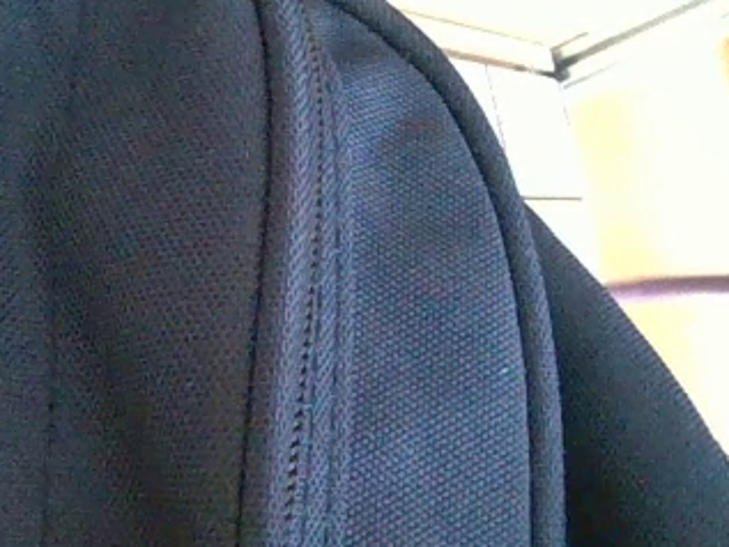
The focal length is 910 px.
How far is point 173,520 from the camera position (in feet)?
0.299

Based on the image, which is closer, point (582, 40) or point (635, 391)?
point (635, 391)

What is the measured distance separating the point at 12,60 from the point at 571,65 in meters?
0.723

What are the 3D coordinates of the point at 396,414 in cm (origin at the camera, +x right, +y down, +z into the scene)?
(0.4, 1.7, 11.1)

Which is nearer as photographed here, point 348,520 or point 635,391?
point 348,520

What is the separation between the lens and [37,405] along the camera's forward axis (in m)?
0.102

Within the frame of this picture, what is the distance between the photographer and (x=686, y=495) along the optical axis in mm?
134

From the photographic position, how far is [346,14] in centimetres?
13.8

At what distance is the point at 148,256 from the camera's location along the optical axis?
10.1 cm

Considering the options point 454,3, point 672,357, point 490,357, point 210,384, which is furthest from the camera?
point 672,357

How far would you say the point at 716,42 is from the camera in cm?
75.1

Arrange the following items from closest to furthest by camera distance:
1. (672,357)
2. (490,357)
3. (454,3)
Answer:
(490,357)
(454,3)
(672,357)

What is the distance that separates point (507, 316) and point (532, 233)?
0.020 metres

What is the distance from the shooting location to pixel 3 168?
4.40 inches

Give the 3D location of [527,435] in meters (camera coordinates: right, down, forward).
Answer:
(0.021, 0.022, 0.124)

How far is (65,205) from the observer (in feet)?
0.356

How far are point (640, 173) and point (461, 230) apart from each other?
0.697 metres

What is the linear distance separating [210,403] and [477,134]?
0.065 m

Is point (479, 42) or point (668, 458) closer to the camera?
point (668, 458)

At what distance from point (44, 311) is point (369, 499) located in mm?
45

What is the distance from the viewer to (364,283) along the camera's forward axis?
117mm

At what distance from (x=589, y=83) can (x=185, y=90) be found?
28.91 inches

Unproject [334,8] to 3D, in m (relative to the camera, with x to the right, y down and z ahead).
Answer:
(-0.005, -0.039, 0.138)
